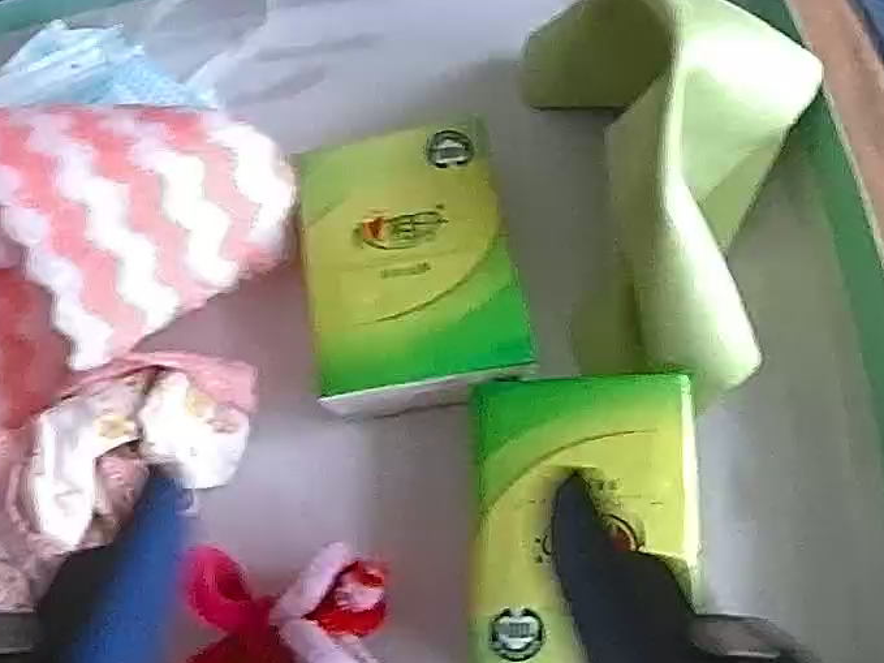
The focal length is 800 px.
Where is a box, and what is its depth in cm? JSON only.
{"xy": [404, 249], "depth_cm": 17.7}
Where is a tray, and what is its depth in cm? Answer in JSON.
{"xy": [404, 20], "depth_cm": 23.6}
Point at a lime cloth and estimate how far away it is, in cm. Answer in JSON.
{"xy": [707, 90], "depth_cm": 14.2}
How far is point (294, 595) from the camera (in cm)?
15.4
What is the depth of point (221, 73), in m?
0.24
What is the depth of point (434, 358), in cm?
16.7
